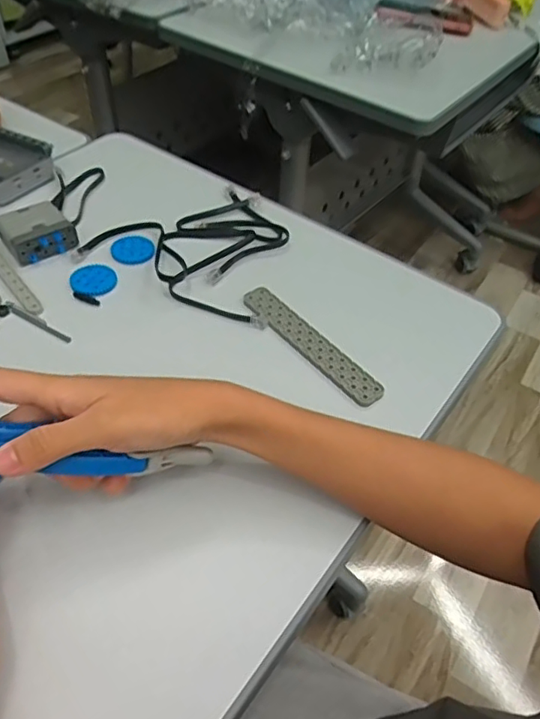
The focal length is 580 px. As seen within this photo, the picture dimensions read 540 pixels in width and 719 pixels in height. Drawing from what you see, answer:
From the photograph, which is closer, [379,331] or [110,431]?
[110,431]

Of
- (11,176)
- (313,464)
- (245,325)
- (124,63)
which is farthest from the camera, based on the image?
(124,63)

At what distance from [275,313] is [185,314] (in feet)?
0.250

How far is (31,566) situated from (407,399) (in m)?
0.390

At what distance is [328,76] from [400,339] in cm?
47.5

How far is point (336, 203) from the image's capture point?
50.76 inches

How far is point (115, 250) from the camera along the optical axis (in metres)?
0.541

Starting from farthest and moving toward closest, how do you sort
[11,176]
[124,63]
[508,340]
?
1. [124,63]
2. [508,340]
3. [11,176]

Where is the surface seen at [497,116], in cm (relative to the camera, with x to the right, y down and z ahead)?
(58.3, -61.8, 151.2)

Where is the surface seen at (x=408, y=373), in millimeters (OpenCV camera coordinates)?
(141, 15, 586)

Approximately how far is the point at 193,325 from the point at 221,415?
0.560 ft

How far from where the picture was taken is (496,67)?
0.960 m

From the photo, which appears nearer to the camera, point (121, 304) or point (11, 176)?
point (121, 304)

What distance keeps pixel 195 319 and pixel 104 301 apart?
7.9cm

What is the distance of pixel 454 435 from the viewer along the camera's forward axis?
1.159 m

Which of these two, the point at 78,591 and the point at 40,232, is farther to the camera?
the point at 40,232

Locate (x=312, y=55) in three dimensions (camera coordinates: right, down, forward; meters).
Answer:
(0.063, -0.444, 0.877)

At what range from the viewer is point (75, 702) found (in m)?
0.305

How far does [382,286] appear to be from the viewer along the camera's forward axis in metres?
0.567

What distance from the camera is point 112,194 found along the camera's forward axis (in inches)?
23.63

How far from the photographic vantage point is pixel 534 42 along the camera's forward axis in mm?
995

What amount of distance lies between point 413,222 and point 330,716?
1350 millimetres

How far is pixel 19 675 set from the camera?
0.997 feet
